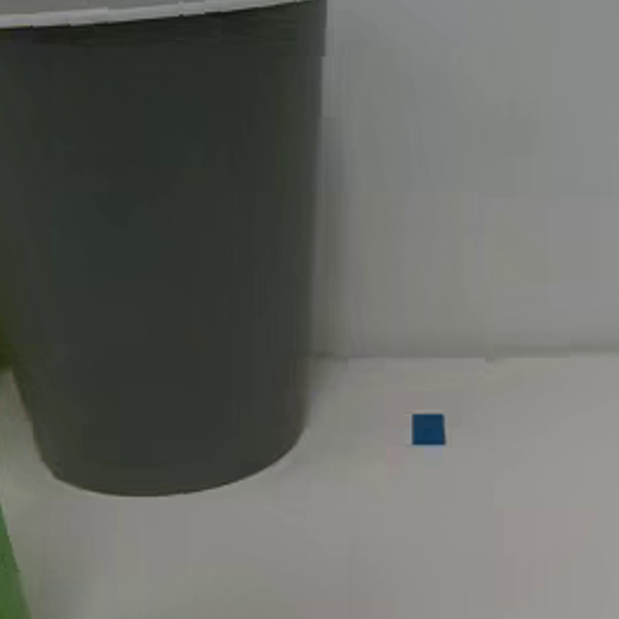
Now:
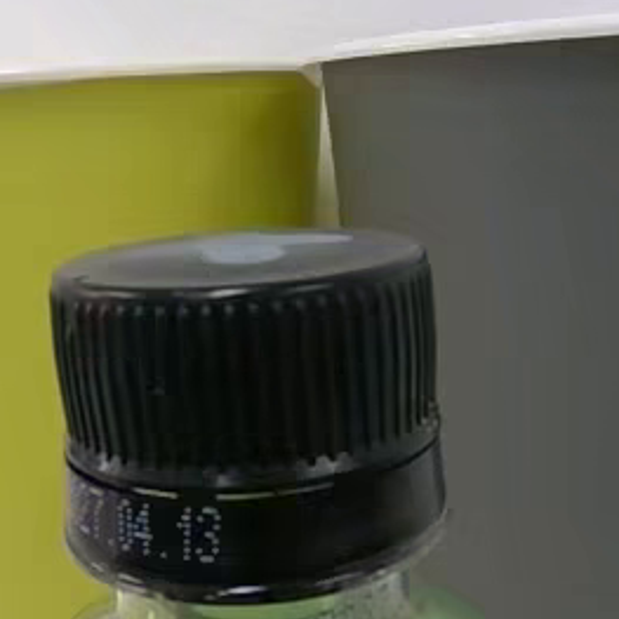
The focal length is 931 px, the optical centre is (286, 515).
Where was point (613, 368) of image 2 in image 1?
[75, 197]
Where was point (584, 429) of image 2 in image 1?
[71, 233]
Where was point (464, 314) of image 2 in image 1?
out of view
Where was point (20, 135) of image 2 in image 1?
out of view
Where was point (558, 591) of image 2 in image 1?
[85, 330]
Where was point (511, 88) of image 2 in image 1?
out of view
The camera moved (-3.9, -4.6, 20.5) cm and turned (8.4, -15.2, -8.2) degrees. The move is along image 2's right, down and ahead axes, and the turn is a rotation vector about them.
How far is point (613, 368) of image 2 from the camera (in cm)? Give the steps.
In image 1: (75, 197)
Lens distortion: small
Without the rotation = (75, 197) rotated by (-8.4, 15.2, 8.2) degrees = (363, 340)
Shift in x = 363 − 613 = -250 px
Pixels from centre = 363 − 286 = 77 px
Depth = (focal length × move right − pixels from centre × move ahead) ÷ shift = (931 × (-3.9) − 77 × 20.5) ÷ (-250) = (-3630.9 − 1578.5) ÷ (-250) = -5209.4 ÷ (-250) = 20.8 cm
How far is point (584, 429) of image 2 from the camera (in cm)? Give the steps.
In image 1: (71, 233)
Lens distortion: small
Without the rotation = (71, 233) rotated by (-8.4, 15.2, 8.2) degrees = (355, 372)
Shift in x = 355 − 584 = -229 px
Pixels from centre = 355 − 286 = 69 px
Depth = (focal length × move right − pixels from centre × move ahead) ÷ shift = (931 × (-3.9) − 69 × 20.5) ÷ (-229) = (-3630.9 − 1414.5) ÷ (-229) = -5045.4 ÷ (-229) = 22.0 cm
